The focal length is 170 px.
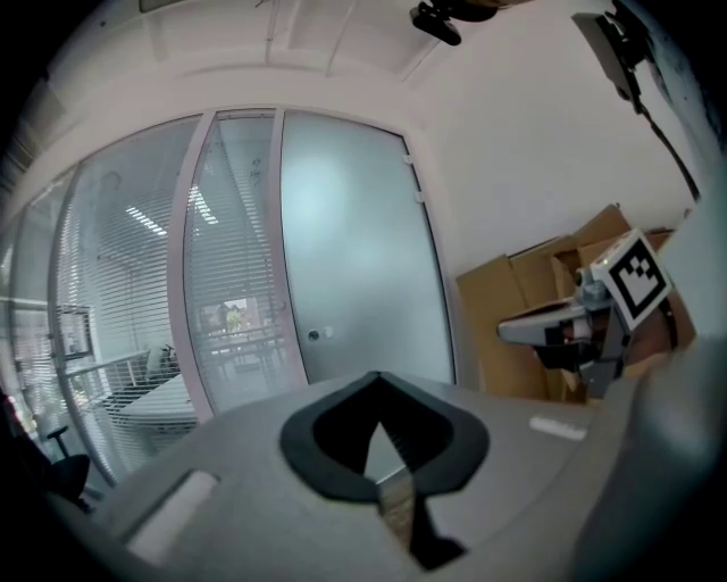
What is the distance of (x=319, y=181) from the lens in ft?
2.42

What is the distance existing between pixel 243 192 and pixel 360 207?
1.793 ft

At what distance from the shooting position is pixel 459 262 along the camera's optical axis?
1047 mm

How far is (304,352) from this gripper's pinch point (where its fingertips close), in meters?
0.62

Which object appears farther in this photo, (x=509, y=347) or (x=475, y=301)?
(x=475, y=301)

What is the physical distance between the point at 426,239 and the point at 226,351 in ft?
3.72

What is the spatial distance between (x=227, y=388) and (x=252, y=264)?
48.9cm

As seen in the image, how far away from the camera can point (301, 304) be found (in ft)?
2.14

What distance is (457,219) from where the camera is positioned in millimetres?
1028

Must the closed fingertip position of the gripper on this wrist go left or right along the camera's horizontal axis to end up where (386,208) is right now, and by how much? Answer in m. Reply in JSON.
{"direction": "right", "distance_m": 0.085}

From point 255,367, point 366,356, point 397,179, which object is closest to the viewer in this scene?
point 255,367

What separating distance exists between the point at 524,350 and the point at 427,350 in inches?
19.16

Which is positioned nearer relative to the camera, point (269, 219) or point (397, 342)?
point (269, 219)

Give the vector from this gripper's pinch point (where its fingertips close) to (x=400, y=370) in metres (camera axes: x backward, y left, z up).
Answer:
(-0.696, -0.146, -0.363)

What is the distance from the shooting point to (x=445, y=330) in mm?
979

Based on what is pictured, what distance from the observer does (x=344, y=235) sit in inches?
30.13

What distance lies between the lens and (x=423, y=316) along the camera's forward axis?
909 mm

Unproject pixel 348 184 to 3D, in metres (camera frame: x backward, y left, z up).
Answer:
(-0.804, 0.112, 0.535)

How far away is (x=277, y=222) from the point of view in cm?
62.6

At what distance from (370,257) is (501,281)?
2.065ft

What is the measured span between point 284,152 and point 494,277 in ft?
3.92

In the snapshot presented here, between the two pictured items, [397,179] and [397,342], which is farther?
[397,179]

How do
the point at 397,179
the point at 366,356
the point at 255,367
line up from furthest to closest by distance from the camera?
the point at 397,179 → the point at 366,356 → the point at 255,367

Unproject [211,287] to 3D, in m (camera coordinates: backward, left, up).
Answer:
(-0.501, 0.586, 0.002)

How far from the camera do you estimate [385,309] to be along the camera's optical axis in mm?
813

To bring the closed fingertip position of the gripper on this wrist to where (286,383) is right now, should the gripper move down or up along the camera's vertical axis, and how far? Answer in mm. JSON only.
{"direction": "down", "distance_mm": 324}

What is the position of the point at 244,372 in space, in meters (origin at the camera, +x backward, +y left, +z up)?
(-0.520, 0.470, -0.319)
